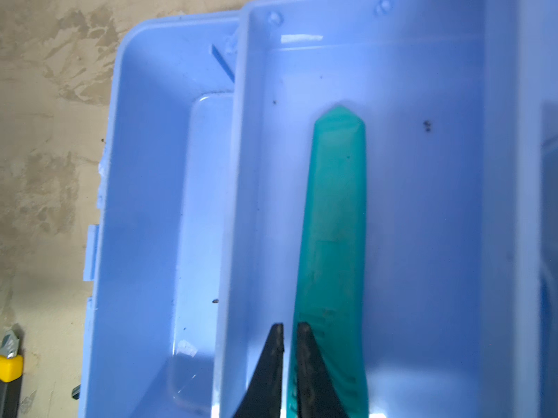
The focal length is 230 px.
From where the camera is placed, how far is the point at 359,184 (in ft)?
0.342

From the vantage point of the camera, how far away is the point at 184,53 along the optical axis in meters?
0.158

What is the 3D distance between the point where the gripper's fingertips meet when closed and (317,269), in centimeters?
2.9

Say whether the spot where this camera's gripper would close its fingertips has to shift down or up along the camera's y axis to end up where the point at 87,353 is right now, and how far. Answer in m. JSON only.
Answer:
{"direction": "down", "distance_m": 0.029}

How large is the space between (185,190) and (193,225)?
1.20 inches

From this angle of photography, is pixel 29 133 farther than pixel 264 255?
Yes

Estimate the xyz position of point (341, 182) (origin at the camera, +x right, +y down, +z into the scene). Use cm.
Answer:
(2.8, -1.1, 10.5)

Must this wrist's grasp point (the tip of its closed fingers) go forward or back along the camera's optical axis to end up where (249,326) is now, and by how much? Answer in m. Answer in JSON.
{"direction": "forward", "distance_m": 0.024}

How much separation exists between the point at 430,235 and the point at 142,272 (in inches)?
7.17

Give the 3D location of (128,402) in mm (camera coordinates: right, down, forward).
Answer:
(-104, 125, 170)

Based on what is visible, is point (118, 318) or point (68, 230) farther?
point (68, 230)

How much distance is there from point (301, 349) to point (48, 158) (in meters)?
0.327

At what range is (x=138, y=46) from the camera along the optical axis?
0.492 feet

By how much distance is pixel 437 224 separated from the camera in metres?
0.101

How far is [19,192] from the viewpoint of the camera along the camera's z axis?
0.889 feet

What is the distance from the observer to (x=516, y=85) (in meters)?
0.066

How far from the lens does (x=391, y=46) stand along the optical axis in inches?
4.29

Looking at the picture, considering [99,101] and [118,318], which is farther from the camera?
[99,101]

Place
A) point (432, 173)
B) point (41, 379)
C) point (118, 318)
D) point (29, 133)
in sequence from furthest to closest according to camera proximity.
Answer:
point (29, 133) → point (41, 379) → point (118, 318) → point (432, 173)

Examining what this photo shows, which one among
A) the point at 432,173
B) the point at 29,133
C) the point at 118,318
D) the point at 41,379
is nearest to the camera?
the point at 432,173

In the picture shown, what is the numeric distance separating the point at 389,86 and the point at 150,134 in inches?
6.14

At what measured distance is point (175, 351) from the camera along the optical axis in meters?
0.209

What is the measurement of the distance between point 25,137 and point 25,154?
0.017 meters

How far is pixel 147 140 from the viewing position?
17.0 centimetres

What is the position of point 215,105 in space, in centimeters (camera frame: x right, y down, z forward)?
(-5.5, -8.4, 20.6)

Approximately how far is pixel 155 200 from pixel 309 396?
6.40 inches

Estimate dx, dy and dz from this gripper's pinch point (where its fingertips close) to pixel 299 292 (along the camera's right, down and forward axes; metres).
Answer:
(0.005, -0.016, 0.007)
